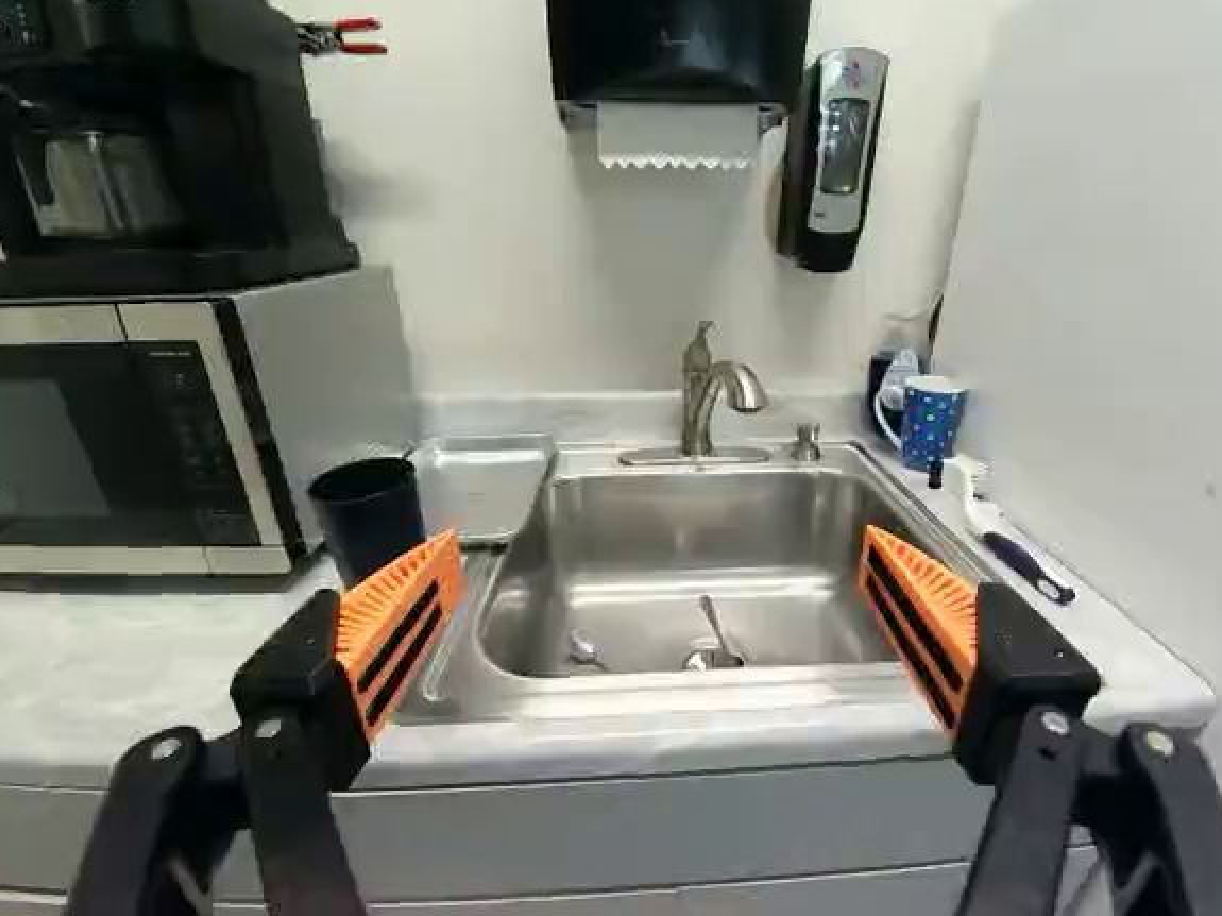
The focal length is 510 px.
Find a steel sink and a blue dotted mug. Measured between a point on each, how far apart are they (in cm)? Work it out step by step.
Steel sink: pixel (689, 562), depth ≈ 88.2 cm
Blue dotted mug: pixel (931, 421), depth ≈ 80.6 cm
Offset in the image plane ≈ 45.2 cm
Depth offset = 88.2 - 80.6 = 7.6 cm
Total distance = sqrt(offset in the image plane^2 + depth offset^2) = sqrt(45.2^2 + 7.6^2) = 45.8 cm
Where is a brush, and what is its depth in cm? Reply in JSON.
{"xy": [1002, 536], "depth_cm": 62.4}
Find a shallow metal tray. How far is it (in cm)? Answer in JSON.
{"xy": [515, 460], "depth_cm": 87.2}
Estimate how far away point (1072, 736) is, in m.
0.10
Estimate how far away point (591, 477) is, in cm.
83.9
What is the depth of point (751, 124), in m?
0.63
